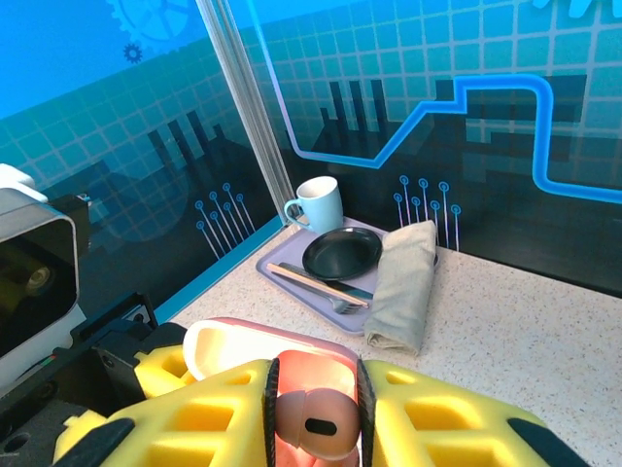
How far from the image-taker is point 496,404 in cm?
6.6

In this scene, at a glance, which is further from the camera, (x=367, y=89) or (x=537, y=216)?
(x=367, y=89)

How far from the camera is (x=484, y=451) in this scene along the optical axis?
0.056 meters

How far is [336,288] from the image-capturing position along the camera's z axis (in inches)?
25.87

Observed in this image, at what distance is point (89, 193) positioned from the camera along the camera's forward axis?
0.643 m

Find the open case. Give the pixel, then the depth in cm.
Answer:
(238, 341), 11.6 cm

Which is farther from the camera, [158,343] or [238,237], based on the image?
[238,237]

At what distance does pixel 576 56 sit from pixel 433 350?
0.382 meters

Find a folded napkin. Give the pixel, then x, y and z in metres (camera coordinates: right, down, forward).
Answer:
[403,282], at (0.142, 0.070, 0.592)

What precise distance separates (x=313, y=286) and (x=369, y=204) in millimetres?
205

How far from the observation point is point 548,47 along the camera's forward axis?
408 mm

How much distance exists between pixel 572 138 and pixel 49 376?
530 millimetres

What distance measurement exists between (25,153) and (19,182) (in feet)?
1.836

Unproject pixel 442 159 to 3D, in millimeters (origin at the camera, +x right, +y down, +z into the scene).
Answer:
(199, -120, 580)

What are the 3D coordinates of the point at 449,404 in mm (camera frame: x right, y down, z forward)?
(25, 30, 68)

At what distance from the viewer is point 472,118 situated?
510mm

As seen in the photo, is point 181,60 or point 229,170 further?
point 229,170

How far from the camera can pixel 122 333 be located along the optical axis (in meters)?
0.148

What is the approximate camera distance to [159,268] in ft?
2.511
